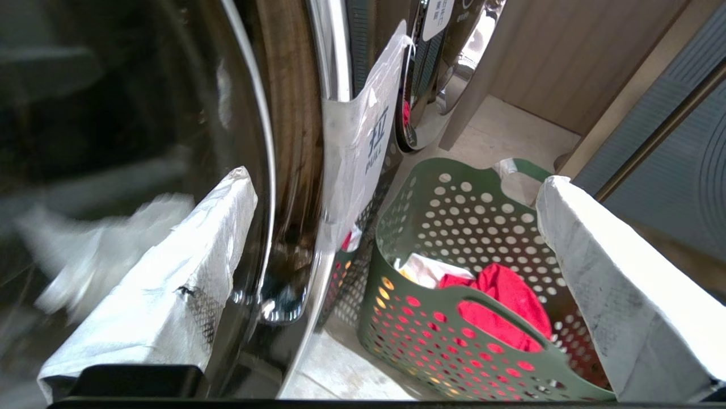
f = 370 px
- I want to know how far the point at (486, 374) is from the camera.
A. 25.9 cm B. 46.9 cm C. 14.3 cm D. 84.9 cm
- B. 46.9 cm
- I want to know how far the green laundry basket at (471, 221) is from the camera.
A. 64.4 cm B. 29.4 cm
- A. 64.4 cm
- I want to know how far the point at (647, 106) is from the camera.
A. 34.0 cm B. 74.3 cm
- B. 74.3 cm
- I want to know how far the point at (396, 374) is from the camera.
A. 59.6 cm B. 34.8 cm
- A. 59.6 cm
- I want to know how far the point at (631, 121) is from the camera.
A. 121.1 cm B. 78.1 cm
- B. 78.1 cm
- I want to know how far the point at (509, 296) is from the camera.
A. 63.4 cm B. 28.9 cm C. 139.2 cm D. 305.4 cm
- A. 63.4 cm
